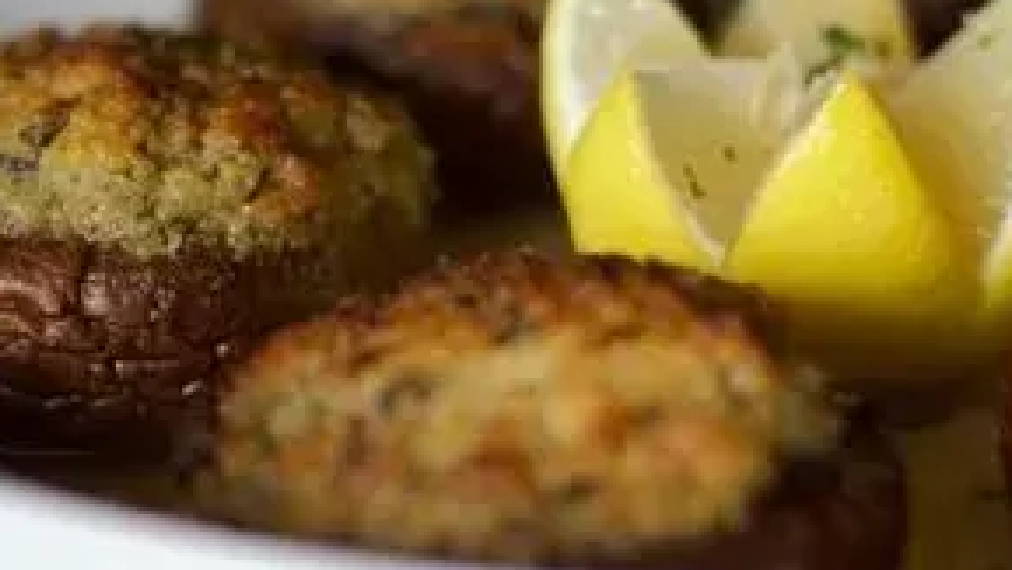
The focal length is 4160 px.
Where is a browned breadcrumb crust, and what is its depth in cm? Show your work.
Location: (558, 428)
Edge pixels: (222, 400), (894, 463)
Apparent size = sqrt((894 - 222)^2 + (463 - 400)^2) = 675 px
Physical size ≈ 5.9 cm
Depth = focal length * physical size / apparent size = 4160 * 5.9 / 675 = 36.4 cm
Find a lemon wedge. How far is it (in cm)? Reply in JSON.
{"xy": [838, 141], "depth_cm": 40.2}
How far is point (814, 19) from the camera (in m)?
0.470
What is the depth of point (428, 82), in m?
0.460
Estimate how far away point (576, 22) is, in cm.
45.2
